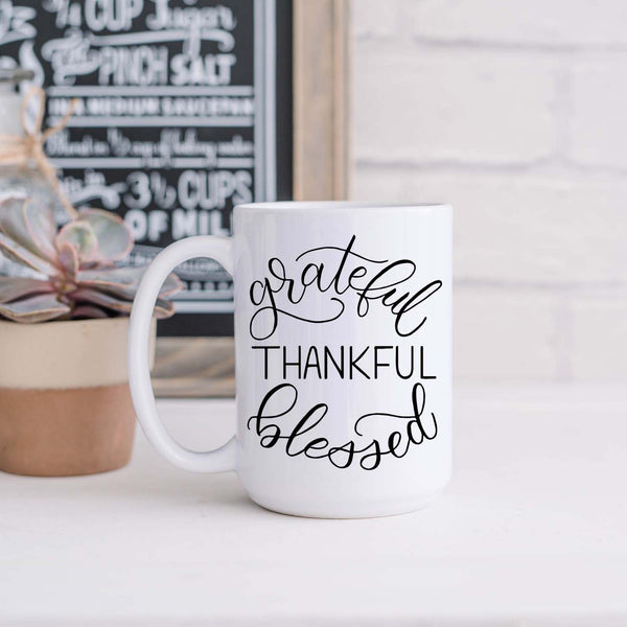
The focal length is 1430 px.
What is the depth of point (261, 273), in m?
0.545
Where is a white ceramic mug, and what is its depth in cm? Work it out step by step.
Pixel: (326, 355)
Endpoints: (317, 205), (335, 515)
Size in pixels = sqrt((335 - 317)^2 + (515 - 205)^2) = 311 px
Real size: about 11.8 cm
Depth = focal length * real size / size in pixels = 1430 * 11.8 / 311 = 54.3 cm
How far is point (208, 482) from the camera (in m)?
0.597
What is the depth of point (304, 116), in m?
0.741
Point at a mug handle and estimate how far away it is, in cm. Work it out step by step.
Pixel: (141, 354)
Endpoints: (168, 246), (175, 465)
Size in pixels = sqrt((175 - 168)^2 + (465 - 246)^2) = 219 px
Real size: about 8.6 cm
Depth = focal length * real size / size in pixels = 1430 * 8.6 / 219 = 56.2 cm
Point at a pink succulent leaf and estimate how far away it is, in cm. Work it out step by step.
Pixel: (123, 281)
Endpoints: (76, 277), (182, 285)
Size in pixels = sqrt((182 - 76)^2 + (285 - 277)^2) = 106 px
Real size: about 4.5 cm
Depth = focal length * real size / size in pixels = 1430 * 4.5 / 106 = 60.7 cm
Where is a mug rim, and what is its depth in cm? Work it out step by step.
Pixel: (338, 205)
Endpoints: (233, 209), (450, 207)
Size in pixels = sqrt((450 - 233)^2 + (209 - 207)^2) = 217 px
Real size: about 8.9 cm
Depth = focal length * real size / size in pixels = 1430 * 8.9 / 217 = 58.6 cm
